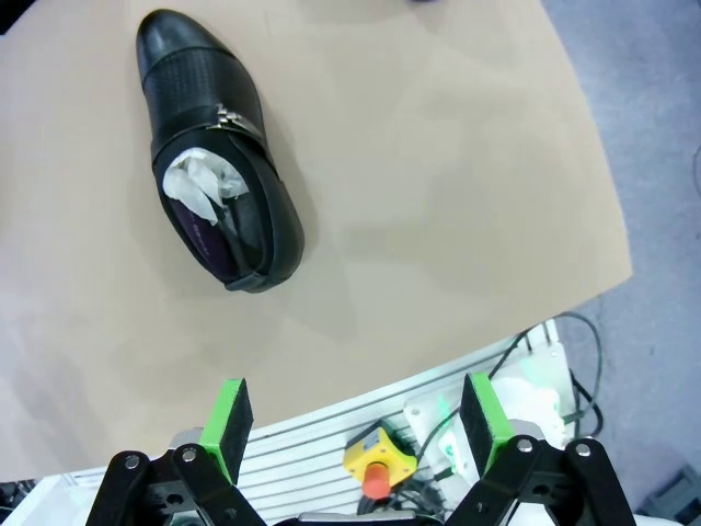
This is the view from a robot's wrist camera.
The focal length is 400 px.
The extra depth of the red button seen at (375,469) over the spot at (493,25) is 205 mm.
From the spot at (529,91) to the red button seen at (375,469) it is 486 mm.
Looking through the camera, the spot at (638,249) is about 1182 mm away.
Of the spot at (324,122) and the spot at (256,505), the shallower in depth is the spot at (324,122).
